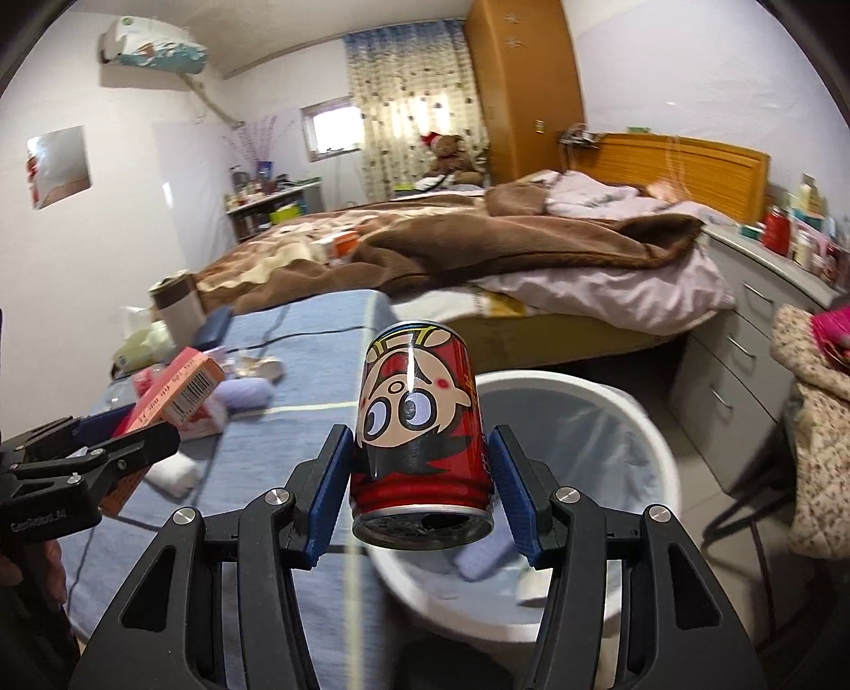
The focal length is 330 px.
Give me the depth of the white bin. [millimetres] 207
The red can: how wide, in millimetres? 43
So how far away from us is the red can in this picture, in millimetres? 100
How far does the white bin @ (654, 434) sit from the red can @ (420, 430), in millimetres? 221
